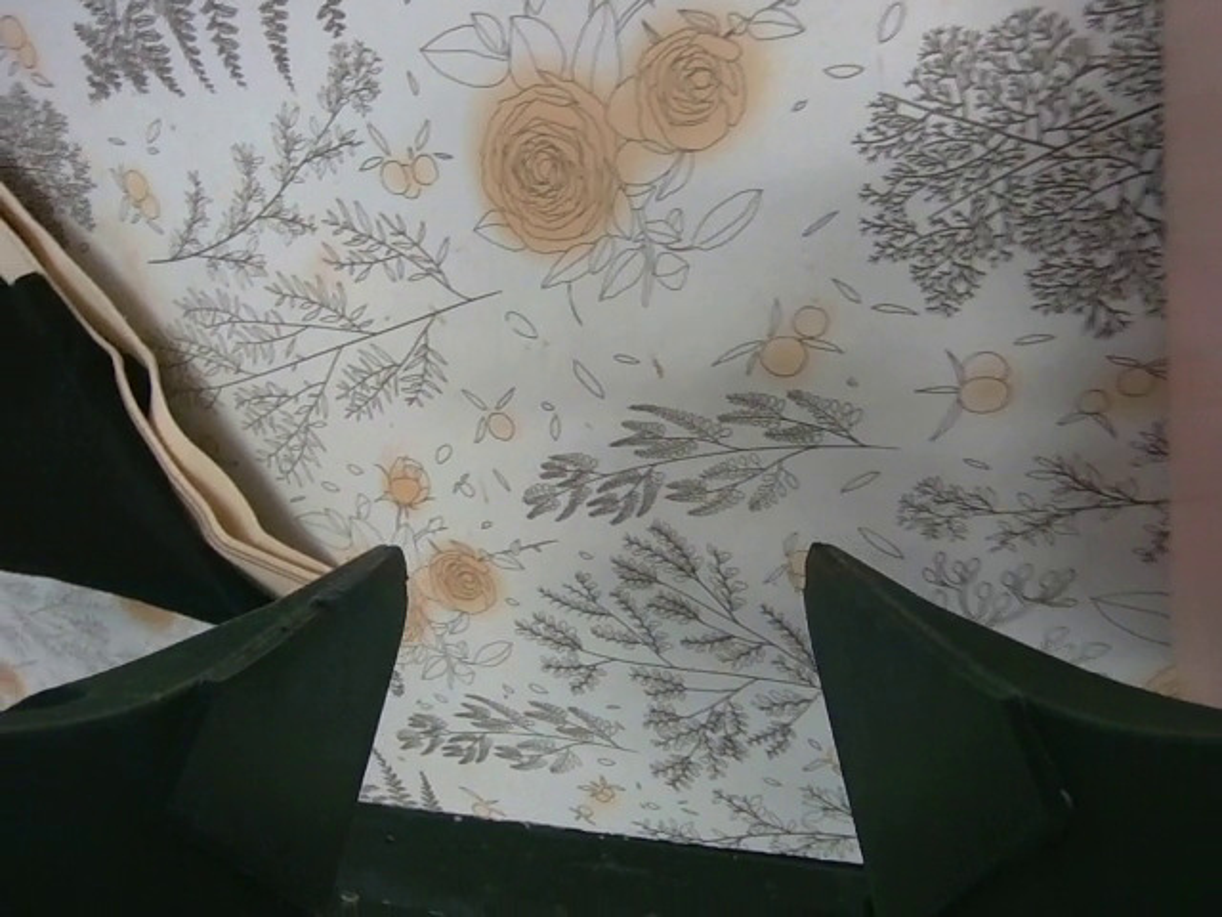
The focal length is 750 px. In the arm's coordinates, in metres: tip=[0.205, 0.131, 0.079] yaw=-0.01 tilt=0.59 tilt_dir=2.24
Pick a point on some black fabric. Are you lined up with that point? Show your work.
Black fabric: at (96, 516)
Spot straight below the gripper: (705, 441)
Offset right in the image ≈ -0.241 m
Offset up in the image ≈ -0.060 m
Image right, in the arm's axes = (cos(yaw), sin(yaw)) = (cos(-0.01), sin(-0.01)) = (1.000, -0.010)
Image up, in the arm's axes = (-sin(yaw), cos(yaw)) = (0.010, 1.000)
Move = offset right × image right + offset up × image up = -0.241 × (1.000, -0.010) + (-0.060) × (0.010, 1.000) = (-0.242, -0.058) m
New position = tip + move = (0.205, 0.131) + (-0.242, -0.058) = (-0.037, 0.073) m
Distance to move = √((-0.242)² + (-0.058)²) = 0.249 m
Lined up (within 0.02 m)? 0.249 ≥ 0.02, so no
